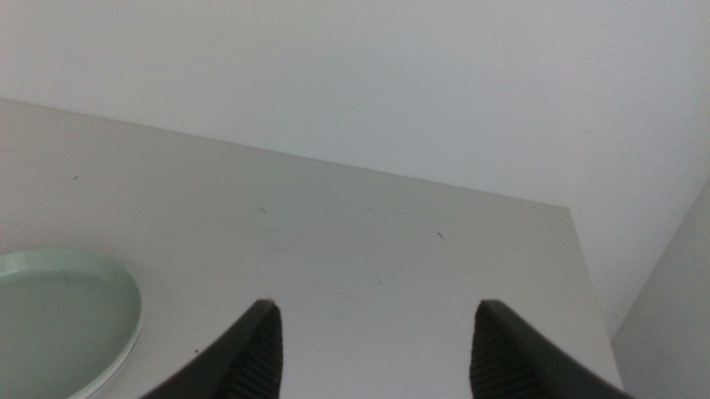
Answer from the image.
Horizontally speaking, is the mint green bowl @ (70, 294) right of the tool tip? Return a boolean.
False
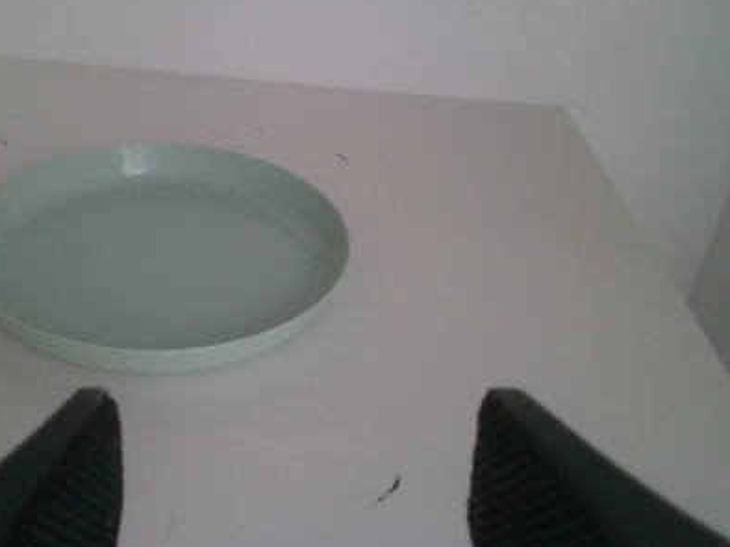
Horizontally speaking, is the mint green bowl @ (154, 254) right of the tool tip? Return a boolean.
False
